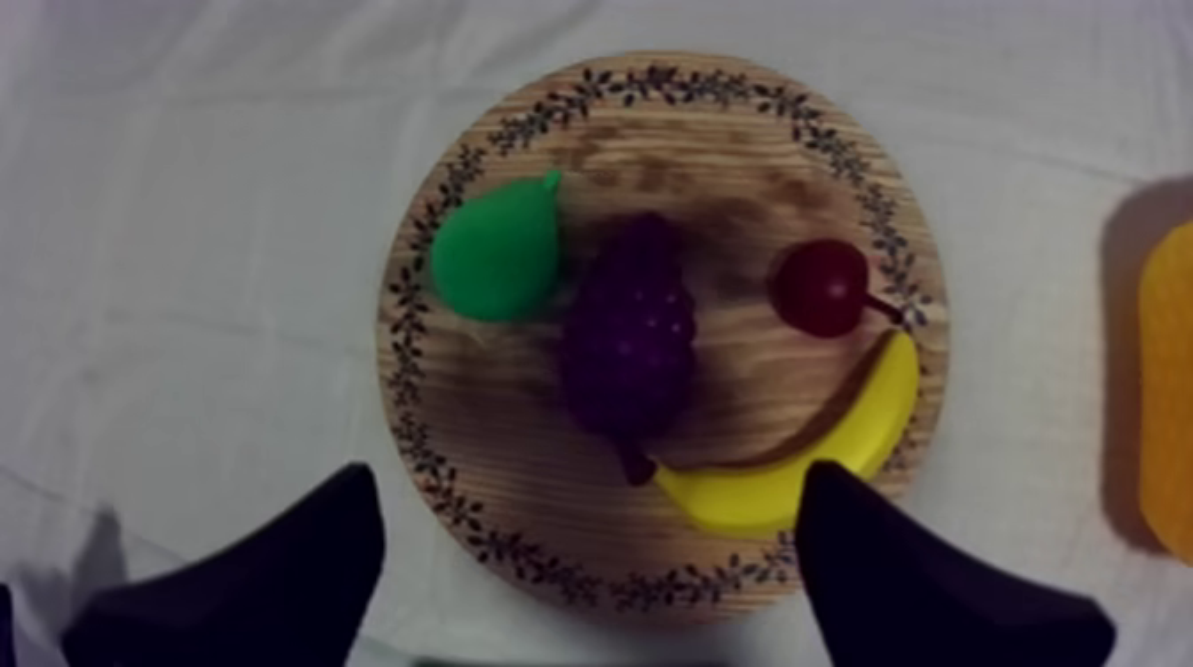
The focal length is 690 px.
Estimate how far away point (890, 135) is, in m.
0.348
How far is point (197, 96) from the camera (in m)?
0.412
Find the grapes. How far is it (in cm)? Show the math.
Location: (631, 346)
Edge pixels: (626, 224), (626, 474)
Apparent span = 474 − 224 = 250 px
True span ≈ 12.1 cm
Depth = focal length × true span ÷ apparent span = 690 × 12.1 ÷ 250 = 33.4 cm
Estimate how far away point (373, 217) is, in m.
0.386
